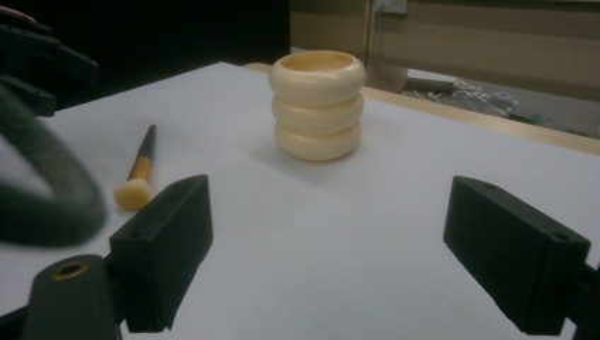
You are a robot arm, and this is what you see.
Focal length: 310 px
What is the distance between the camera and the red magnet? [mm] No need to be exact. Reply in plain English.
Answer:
I can't spot any red magnet.
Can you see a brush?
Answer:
yes
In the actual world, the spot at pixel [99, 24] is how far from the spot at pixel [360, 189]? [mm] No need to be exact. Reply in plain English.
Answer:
My estimate is 619mm.
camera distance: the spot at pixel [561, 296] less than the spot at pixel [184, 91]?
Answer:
yes
